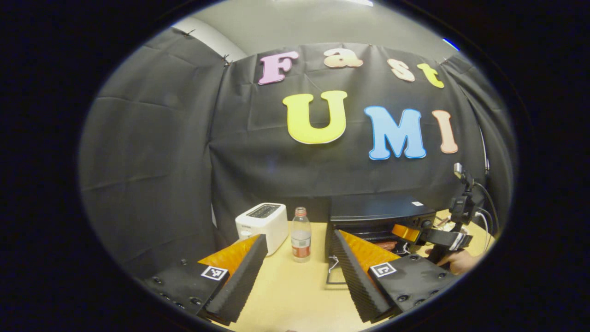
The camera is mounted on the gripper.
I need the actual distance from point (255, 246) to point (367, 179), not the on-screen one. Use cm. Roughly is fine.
71 centimetres.
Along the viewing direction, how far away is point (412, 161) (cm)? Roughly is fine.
62 centimetres.
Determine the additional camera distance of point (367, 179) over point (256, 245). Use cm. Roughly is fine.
58 centimetres.
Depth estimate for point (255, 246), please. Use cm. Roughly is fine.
11 centimetres.
